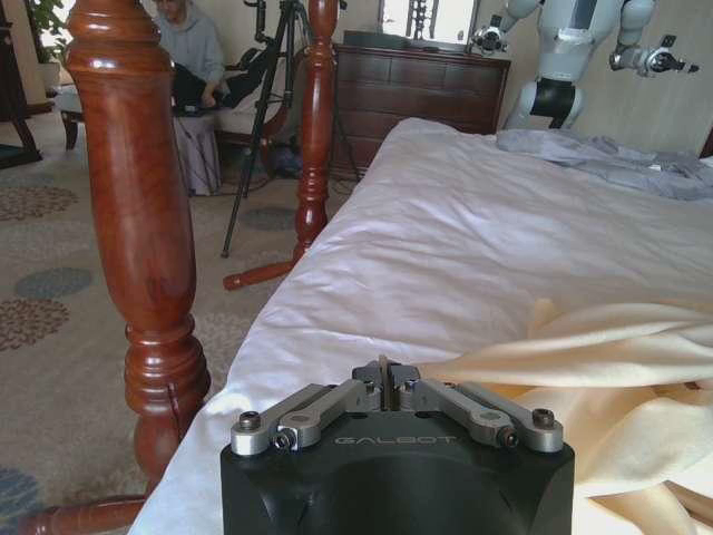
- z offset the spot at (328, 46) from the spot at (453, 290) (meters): 0.73
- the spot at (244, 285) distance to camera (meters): 1.64
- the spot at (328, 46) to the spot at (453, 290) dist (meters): 0.99
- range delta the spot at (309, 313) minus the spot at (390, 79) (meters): -2.52
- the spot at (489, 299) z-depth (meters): 0.48
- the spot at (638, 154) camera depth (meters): 1.24
